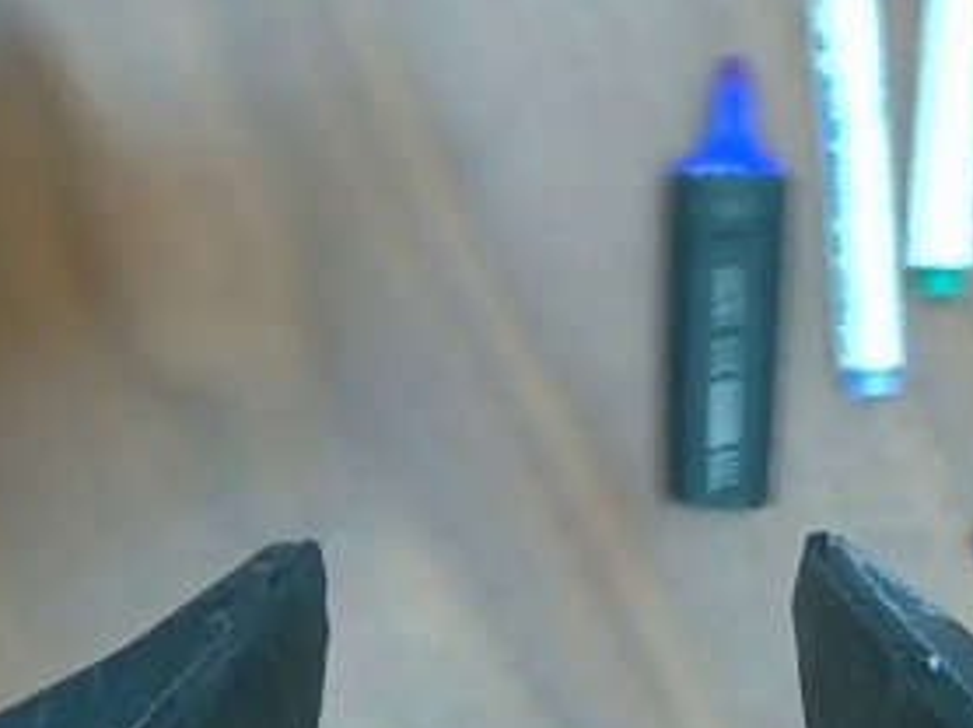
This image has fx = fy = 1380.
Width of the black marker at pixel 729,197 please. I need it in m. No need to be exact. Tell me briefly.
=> The estimated width of the black marker at pixel 729,197 is 0.02 m.
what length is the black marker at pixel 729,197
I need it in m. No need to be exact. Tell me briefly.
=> From one end to the other, the black marker at pixel 729,197 is roughly 0.10 m.
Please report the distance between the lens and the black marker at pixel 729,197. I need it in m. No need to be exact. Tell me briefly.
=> The black marker at pixel 729,197 has a depth from the camera of 0.30 m.
